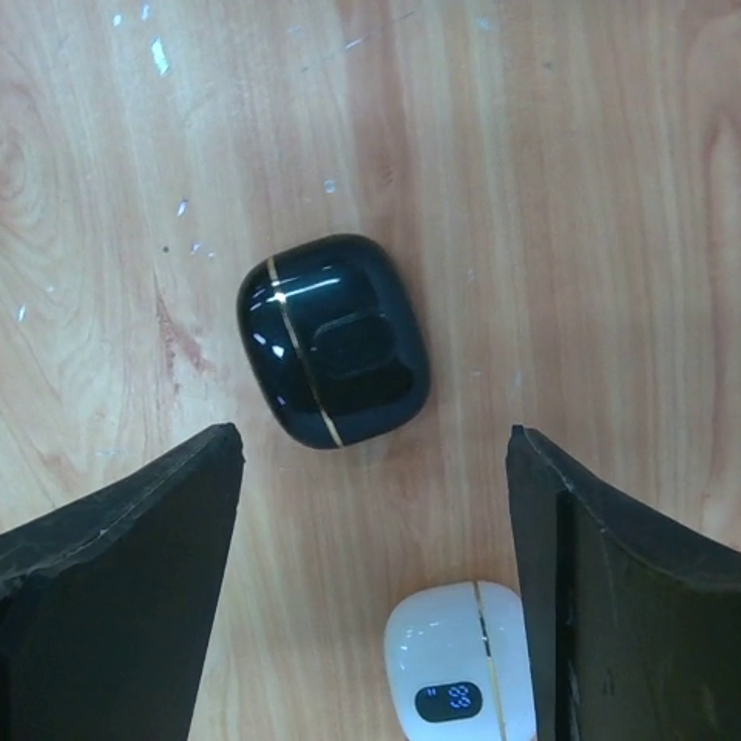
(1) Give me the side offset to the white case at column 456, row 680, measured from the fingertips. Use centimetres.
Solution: Close to 2.4 centimetres to the right.
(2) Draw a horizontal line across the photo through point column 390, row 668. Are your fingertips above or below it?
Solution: In the photo, the fingertips are above point column 390, row 668.
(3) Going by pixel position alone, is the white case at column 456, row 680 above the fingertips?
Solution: No.
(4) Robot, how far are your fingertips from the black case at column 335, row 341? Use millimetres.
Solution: It's 29 millimetres.
